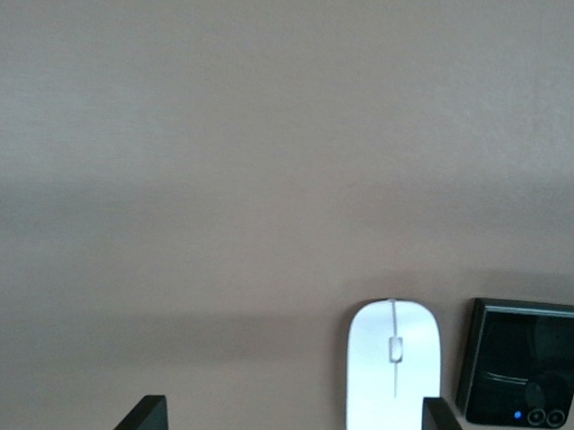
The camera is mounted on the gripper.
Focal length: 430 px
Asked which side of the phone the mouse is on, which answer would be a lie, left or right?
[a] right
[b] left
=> a
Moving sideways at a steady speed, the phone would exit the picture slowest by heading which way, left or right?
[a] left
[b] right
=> a
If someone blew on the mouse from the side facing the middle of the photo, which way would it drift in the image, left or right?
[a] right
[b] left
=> a
